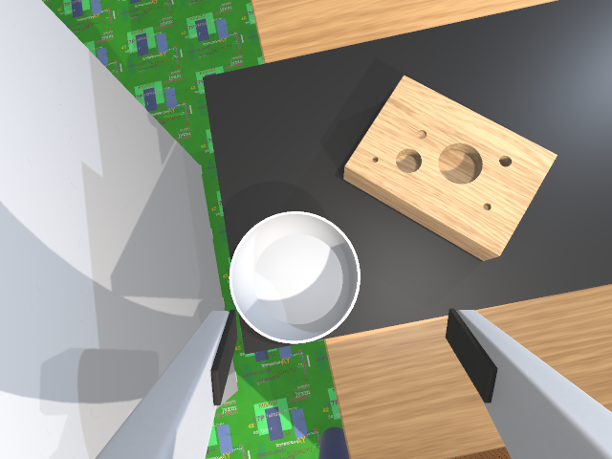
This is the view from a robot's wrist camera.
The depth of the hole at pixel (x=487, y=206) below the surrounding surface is 8mm.
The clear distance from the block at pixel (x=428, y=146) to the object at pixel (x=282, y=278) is 62mm.
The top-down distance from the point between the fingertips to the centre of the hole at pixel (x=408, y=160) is 180mm.
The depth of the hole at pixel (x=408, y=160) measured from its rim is 19mm.
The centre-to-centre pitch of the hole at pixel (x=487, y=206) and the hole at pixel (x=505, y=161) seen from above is 55mm.
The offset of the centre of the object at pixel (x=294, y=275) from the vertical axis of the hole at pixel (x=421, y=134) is 211mm.
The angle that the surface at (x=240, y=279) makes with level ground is 73 degrees.
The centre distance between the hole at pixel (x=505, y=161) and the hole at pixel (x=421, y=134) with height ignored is 93mm.
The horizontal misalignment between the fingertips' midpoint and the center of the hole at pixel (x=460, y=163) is 208mm.
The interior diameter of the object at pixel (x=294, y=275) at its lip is 134mm.
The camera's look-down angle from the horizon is 78 degrees.
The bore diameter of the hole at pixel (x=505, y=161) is 13mm.
